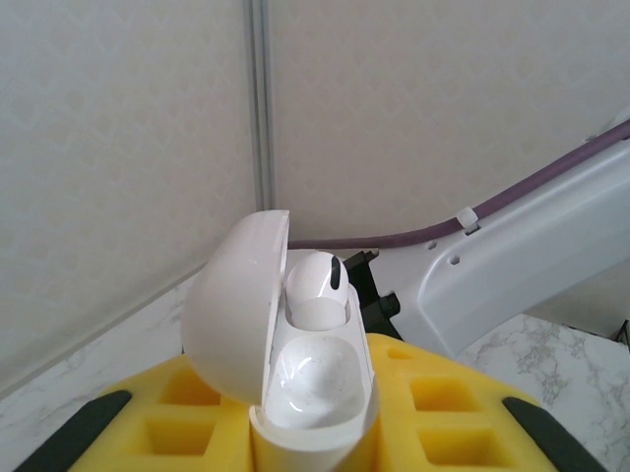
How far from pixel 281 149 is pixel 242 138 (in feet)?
0.30

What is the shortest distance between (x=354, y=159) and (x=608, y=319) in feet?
1.73

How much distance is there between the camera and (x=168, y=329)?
60.0cm

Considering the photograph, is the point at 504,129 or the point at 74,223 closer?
the point at 74,223

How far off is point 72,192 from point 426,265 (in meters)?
0.51

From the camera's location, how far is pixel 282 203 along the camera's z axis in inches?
36.38

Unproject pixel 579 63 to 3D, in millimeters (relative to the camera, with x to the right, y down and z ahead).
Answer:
(372, -240, 530)

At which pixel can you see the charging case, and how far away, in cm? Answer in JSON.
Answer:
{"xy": [296, 364], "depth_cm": 6.8}

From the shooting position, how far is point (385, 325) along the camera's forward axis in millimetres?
188

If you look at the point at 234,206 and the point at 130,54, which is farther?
the point at 234,206

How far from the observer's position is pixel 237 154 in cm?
80.5

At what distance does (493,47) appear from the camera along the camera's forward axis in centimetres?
57.3

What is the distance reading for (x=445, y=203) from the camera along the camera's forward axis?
709mm

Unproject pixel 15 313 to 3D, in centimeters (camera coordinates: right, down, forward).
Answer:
(-39.2, 10.3, 49.9)

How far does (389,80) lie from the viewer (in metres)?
0.67

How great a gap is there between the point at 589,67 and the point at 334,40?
1.314ft

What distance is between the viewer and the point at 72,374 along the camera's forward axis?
51.9cm
